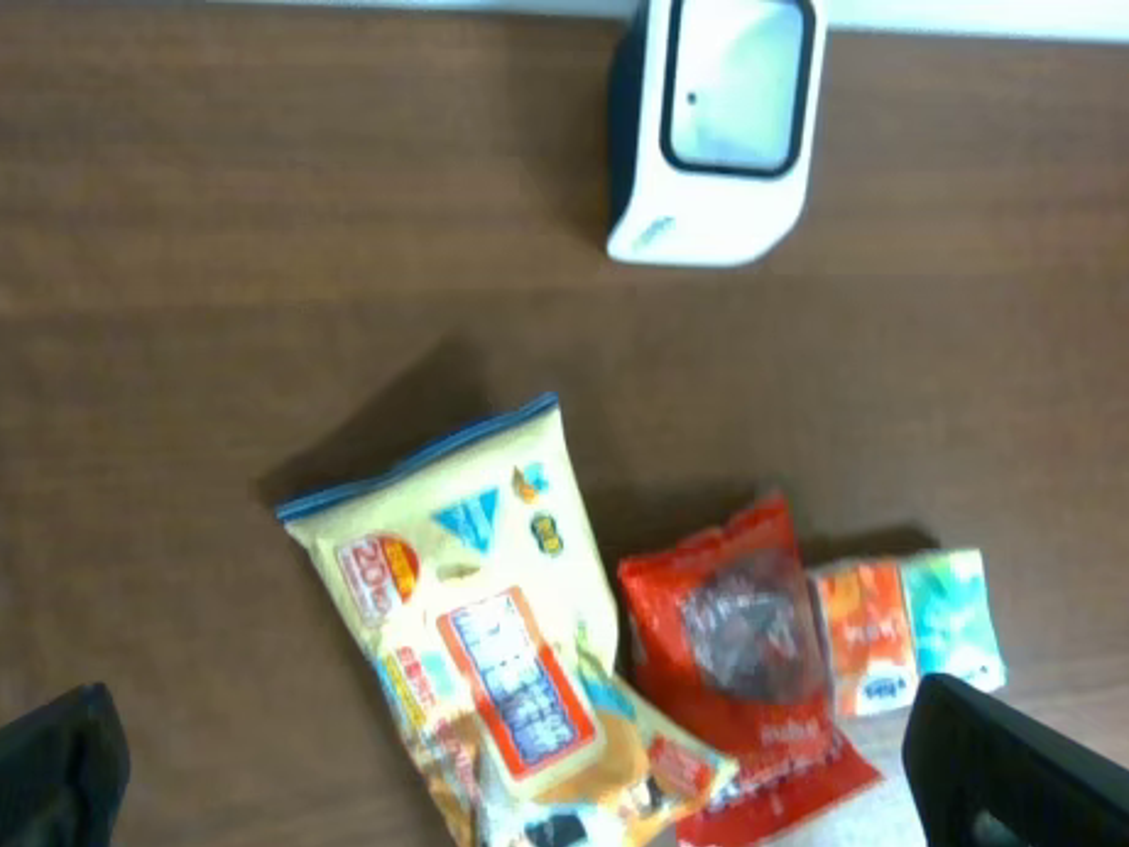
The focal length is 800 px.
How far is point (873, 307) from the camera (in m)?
0.468
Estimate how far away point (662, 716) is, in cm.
37.5
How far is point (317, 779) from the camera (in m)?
0.371
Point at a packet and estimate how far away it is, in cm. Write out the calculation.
Position in the image: (451, 542)
Opposite edges: (395, 714), (613, 607)
Apparent span = sqrt((613 - 395)^2 + (714 - 607)^2) = 243 px
Actual span ≈ 10.9 cm
Distance from the camera = focal length * actual span / apparent span = 800 * 10.9 / 243 = 35.9 cm
